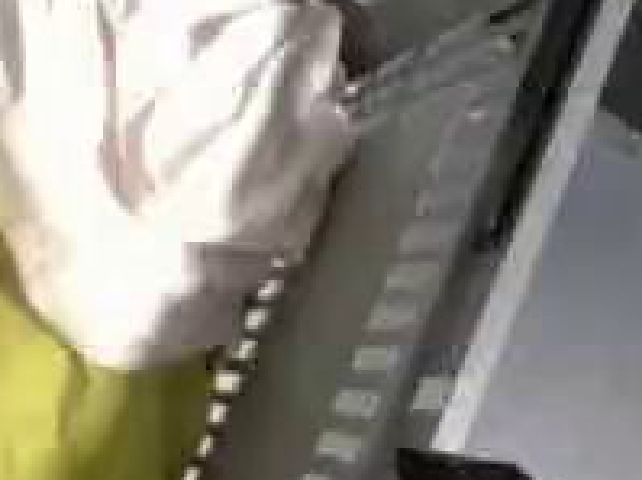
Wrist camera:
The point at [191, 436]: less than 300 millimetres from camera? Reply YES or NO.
NO
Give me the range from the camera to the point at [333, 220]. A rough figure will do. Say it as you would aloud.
five hundred three millimetres
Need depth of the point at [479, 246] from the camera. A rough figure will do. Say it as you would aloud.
three hundred seventy-two millimetres
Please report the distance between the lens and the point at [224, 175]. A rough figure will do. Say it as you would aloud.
four hundred seventy-seven millimetres
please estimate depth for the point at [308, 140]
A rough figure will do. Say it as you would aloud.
five hundred four millimetres
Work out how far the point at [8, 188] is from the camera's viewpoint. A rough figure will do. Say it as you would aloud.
four hundred fifty-one millimetres
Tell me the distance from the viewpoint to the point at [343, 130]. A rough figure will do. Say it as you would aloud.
five hundred eighteen millimetres
